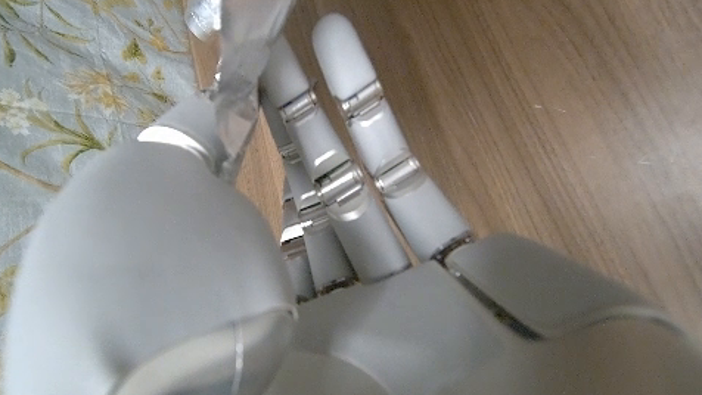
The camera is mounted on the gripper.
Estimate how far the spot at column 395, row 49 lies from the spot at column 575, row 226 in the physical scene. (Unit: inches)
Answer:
9.5 in
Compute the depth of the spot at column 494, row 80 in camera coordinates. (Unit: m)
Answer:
0.339 m
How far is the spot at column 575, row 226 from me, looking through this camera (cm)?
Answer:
30.1 cm
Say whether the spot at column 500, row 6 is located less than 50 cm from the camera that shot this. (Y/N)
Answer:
Y
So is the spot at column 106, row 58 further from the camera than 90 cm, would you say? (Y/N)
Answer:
N
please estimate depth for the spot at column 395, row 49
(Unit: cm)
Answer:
39.8 cm
